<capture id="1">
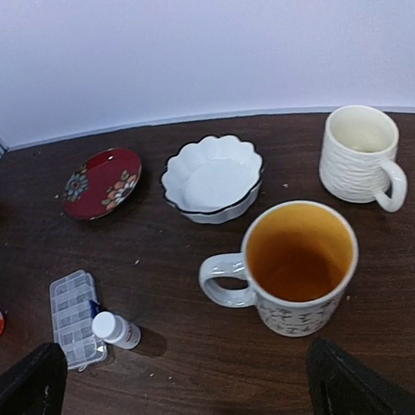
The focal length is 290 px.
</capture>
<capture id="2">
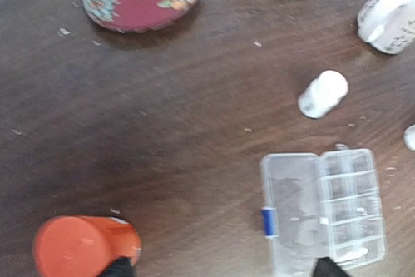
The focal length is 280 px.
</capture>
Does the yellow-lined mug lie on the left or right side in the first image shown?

right

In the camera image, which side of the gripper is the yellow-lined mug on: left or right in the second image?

right

